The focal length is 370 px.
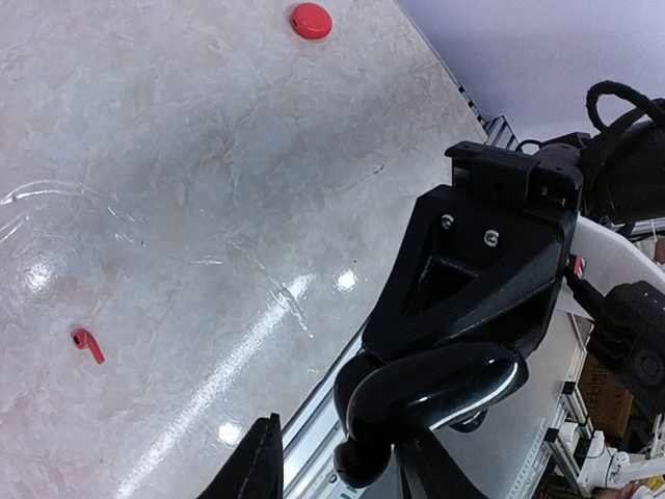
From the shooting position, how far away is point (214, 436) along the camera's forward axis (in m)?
0.271

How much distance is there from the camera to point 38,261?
0.212 metres

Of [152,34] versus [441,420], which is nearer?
[441,420]

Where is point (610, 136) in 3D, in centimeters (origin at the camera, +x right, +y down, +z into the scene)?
(15.0, -6.1, 15.3)

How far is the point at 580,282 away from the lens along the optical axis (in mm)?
135

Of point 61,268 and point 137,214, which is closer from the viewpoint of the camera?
point 61,268

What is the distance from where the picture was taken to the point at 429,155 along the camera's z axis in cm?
45.4

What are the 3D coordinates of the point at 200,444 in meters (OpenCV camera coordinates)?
(-0.111, 0.161, 0.263)

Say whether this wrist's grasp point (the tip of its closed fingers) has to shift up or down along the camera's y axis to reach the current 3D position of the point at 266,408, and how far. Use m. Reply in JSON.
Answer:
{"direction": "down", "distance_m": 0.088}

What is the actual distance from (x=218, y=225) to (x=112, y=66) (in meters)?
0.175

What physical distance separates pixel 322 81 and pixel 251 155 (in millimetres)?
128

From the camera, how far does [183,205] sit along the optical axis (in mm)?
281

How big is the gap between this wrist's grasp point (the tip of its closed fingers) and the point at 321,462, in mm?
275

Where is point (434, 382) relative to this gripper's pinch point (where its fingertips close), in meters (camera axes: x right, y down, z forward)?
(0.025, -0.017, -0.006)

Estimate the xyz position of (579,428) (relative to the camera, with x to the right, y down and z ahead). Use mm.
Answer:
(581, 423, 662)

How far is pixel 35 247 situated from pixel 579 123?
729 millimetres

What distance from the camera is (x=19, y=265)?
203 mm

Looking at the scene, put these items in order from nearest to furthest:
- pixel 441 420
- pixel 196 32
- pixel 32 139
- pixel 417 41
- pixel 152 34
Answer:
pixel 441 420 < pixel 32 139 < pixel 152 34 < pixel 196 32 < pixel 417 41

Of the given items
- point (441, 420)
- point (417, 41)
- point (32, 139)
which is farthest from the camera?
point (417, 41)

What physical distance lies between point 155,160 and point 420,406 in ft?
0.900

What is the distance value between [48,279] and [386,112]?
390mm

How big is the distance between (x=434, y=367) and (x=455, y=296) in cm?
3.2

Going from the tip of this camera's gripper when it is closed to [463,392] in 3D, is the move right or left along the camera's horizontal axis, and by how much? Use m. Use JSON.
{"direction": "right", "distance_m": 0.033}

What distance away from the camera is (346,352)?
352mm

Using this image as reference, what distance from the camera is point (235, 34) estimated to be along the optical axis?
0.320 metres

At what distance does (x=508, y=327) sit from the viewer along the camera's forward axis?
0.458ft

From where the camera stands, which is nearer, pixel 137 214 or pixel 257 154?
pixel 137 214
